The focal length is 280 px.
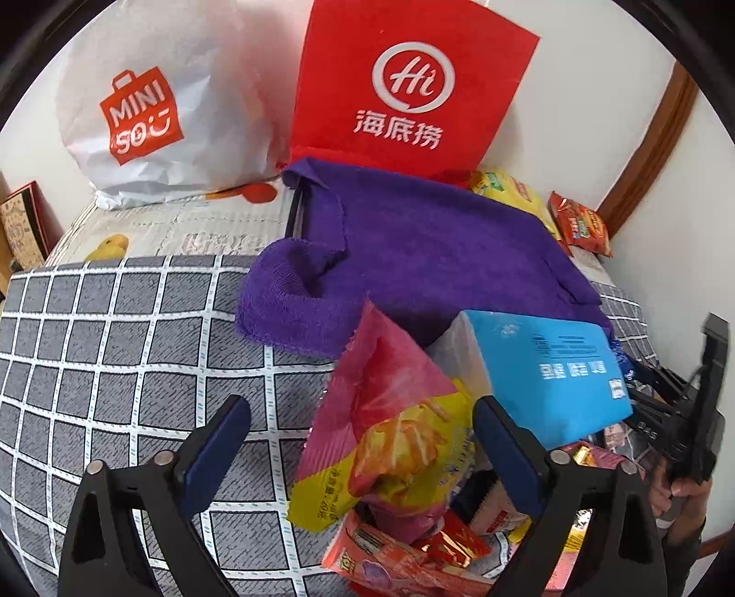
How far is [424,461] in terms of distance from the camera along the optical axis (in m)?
0.086

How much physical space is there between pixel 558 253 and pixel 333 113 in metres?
0.321

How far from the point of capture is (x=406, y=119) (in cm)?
24.4

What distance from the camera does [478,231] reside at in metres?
0.309

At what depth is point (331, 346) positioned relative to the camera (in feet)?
0.525

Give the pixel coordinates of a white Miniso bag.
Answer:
(152,106)

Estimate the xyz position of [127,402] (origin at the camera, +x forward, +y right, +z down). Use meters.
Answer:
(0.120, -0.140, 0.051)

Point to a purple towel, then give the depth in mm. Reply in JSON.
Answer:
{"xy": [414, 248], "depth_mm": 259}

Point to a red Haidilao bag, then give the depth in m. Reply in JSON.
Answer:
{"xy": [409, 87], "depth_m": 0.213}

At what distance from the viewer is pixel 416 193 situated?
303mm

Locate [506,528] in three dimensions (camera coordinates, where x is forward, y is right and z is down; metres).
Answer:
(0.114, 0.084, 0.123)

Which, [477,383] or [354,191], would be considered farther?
[354,191]

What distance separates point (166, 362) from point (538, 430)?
0.690ft

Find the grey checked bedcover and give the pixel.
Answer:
(115, 345)

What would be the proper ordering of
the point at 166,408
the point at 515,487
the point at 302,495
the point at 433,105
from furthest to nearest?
the point at 433,105, the point at 166,408, the point at 302,495, the point at 515,487

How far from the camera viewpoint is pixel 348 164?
27.6cm

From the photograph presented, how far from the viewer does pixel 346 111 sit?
0.767 ft

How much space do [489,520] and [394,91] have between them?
1.174 ft

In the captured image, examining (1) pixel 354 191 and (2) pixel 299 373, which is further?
(1) pixel 354 191

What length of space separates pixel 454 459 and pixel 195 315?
170 millimetres

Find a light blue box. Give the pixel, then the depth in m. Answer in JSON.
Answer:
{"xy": [547, 368], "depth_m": 0.133}

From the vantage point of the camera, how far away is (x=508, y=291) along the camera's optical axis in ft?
0.839
